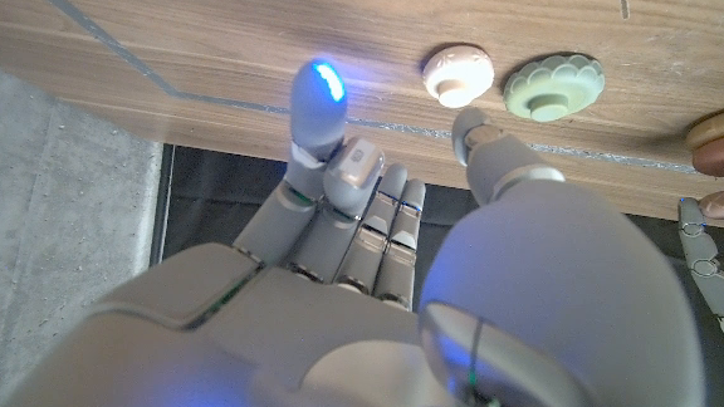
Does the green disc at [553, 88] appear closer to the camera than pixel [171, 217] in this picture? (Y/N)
Y.
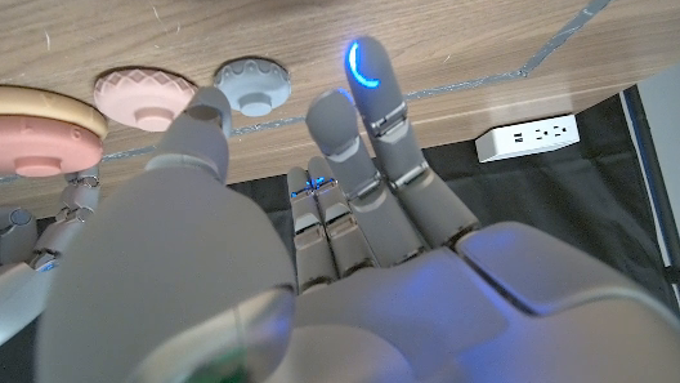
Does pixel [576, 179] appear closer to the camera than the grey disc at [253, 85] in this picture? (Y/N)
N.
